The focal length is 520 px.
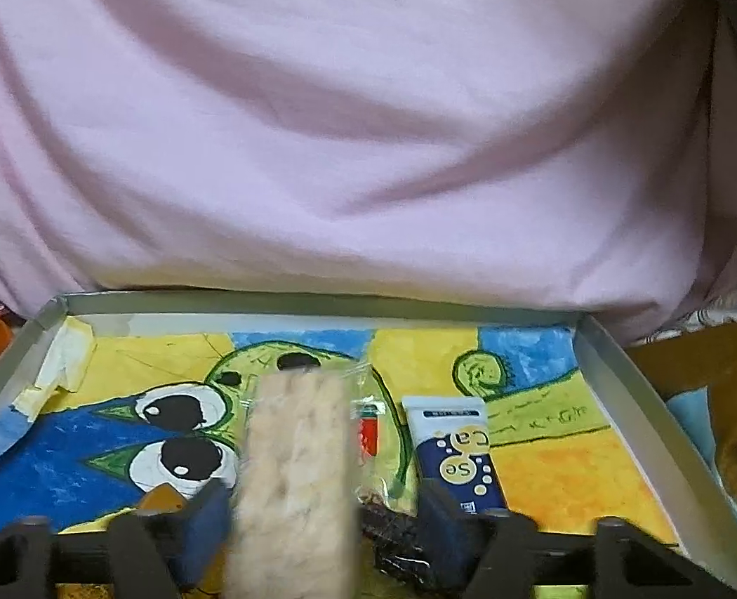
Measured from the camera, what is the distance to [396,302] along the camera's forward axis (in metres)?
0.32

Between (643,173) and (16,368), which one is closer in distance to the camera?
(16,368)

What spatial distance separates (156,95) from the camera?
0.913ft

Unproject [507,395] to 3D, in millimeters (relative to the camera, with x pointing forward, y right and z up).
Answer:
(291, 81, -54)

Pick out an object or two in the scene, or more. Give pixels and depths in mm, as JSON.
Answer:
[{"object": "blue tube", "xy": [457, 449], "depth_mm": 230}, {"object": "rice cracker bar", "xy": [293, 498], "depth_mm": 122}, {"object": "dark chocolate snack", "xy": [391, 541], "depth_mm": 166}, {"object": "tray", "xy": [661, 421], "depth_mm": 238}]

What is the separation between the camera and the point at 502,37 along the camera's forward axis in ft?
1.01

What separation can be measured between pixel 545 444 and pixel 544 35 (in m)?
0.26

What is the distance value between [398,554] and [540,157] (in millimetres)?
270

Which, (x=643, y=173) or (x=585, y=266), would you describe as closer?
(x=585, y=266)

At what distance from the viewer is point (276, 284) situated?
297 mm

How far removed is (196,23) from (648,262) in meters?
0.33

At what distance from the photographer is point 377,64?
0.29 m

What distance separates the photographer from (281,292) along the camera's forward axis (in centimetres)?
31.0

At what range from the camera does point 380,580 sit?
16.5 cm

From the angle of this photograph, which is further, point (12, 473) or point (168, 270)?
point (168, 270)

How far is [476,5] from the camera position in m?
0.31

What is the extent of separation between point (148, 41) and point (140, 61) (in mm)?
15

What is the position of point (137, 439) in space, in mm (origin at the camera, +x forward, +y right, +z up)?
(237, -115, -68)
